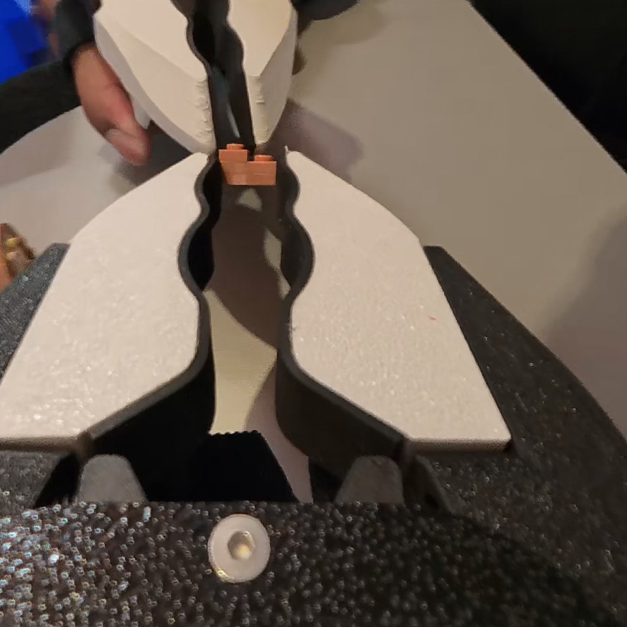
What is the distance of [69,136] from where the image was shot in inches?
10.71

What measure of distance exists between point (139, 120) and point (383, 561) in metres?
0.149

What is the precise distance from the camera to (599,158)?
0.242 meters

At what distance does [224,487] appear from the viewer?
18.0 cm

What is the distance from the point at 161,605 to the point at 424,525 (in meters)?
0.026

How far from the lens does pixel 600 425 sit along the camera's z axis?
7.4cm

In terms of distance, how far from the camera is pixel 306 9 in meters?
0.324

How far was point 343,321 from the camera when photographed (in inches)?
3.22

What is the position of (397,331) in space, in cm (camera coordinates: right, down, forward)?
(1.2, 0.2, 8.2)

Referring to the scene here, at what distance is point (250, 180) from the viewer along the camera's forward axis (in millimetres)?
134

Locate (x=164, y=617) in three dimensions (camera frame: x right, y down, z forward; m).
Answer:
(-0.013, 0.026, 0.050)

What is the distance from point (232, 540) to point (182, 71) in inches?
4.61

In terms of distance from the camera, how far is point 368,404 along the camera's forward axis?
0.236 ft

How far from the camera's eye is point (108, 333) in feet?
0.247

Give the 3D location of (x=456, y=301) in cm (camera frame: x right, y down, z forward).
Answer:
(2.3, -0.3, 8.7)
